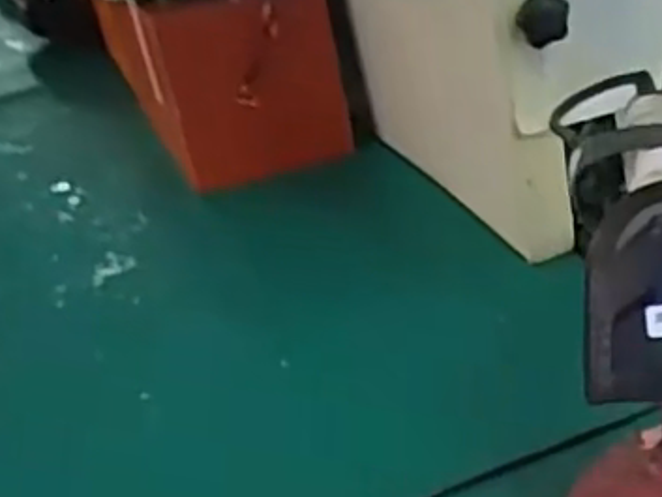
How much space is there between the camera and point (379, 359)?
77.3 cm

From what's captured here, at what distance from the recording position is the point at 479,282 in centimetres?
82.7

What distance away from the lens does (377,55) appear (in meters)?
1.019

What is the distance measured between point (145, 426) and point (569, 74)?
14.31 inches

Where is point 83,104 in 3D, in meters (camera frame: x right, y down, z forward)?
(-0.272, -0.158, 1.361)

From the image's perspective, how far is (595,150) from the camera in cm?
48.6

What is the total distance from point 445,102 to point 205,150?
22.3 cm

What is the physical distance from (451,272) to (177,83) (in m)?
0.314

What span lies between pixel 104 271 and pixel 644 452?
49.9 cm

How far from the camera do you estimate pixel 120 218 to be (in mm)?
1031

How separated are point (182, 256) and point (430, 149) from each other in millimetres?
230

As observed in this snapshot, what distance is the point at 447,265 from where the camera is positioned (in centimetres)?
85.4

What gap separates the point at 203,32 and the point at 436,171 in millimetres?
227

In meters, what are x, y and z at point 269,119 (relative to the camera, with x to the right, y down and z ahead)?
(-0.050, -0.113, 1.033)

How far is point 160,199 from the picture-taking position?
3.471 feet

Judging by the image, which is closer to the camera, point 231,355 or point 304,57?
point 231,355

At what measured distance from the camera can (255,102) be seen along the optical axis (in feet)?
3.368

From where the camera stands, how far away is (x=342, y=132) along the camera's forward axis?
42.40 inches

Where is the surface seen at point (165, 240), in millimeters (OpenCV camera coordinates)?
(-134, -3, 979)
